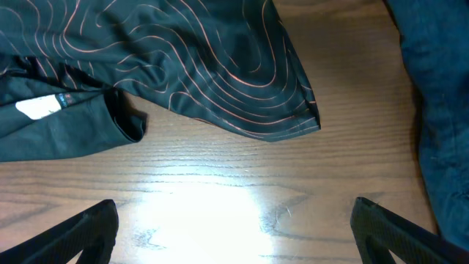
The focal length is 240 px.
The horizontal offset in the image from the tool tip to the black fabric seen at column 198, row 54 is 3.5 centimetres to the left.
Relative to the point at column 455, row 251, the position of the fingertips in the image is higher.
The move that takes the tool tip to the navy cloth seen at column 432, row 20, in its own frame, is 17.7 centimetres to the right, 7.3 centimetres up and 16.0 centimetres forward.
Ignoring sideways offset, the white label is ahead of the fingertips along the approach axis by 16.6 centimetres.
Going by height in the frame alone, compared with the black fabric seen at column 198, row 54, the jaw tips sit lower.
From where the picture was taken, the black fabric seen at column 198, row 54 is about 23.8 centimetres away.
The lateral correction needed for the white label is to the left.
